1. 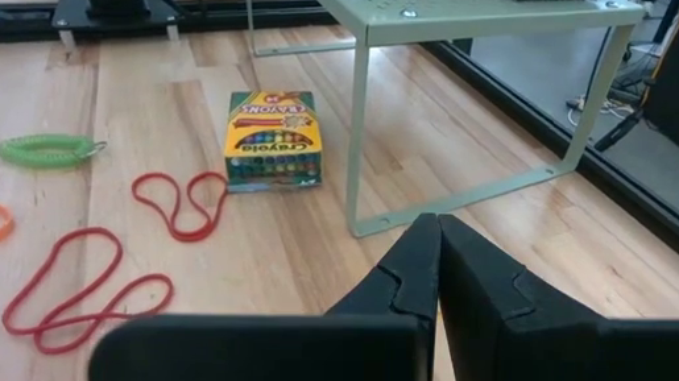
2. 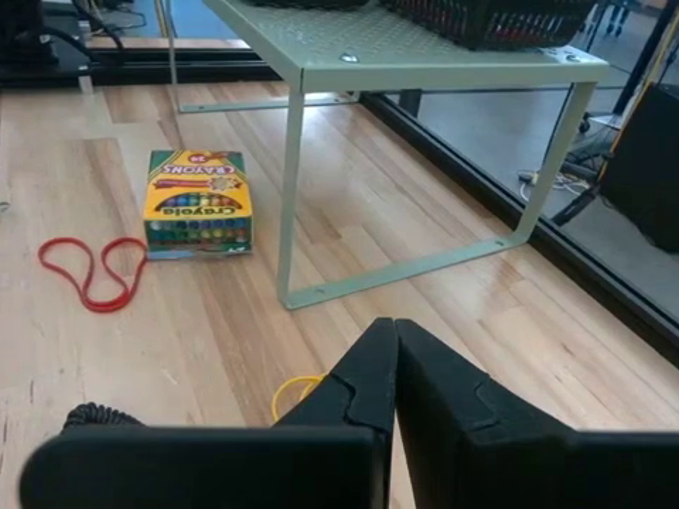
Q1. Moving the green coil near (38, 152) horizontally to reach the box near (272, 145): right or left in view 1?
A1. right

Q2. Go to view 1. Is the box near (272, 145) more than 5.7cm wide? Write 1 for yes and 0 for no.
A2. 1

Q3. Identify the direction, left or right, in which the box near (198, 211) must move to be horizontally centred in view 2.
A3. right

